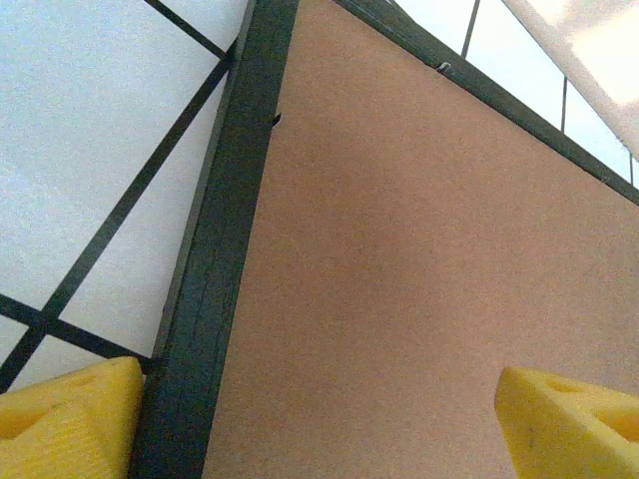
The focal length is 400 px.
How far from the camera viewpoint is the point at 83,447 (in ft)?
0.225

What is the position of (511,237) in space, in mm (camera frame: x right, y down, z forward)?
(99, -2, 200)

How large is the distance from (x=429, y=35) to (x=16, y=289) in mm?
198

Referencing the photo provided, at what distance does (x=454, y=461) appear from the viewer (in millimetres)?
145

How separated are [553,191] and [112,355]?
0.785ft

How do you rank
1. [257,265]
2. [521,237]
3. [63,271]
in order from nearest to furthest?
[63,271]
[257,265]
[521,237]

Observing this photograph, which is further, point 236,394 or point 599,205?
point 599,205

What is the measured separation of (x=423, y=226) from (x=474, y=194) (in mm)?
42

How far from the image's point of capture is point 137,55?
4.72 inches

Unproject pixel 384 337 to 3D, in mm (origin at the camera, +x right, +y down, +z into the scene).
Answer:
(24, 35, 144)

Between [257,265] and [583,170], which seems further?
[583,170]

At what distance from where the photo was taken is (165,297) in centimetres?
10.8

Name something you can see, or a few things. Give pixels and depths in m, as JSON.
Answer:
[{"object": "board", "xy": [419, 249], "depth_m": 0.162}]

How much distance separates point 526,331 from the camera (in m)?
0.190

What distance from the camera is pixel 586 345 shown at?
21.7 centimetres

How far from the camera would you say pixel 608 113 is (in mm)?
311

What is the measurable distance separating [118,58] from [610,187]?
0.308 m

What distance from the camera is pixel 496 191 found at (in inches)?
7.87
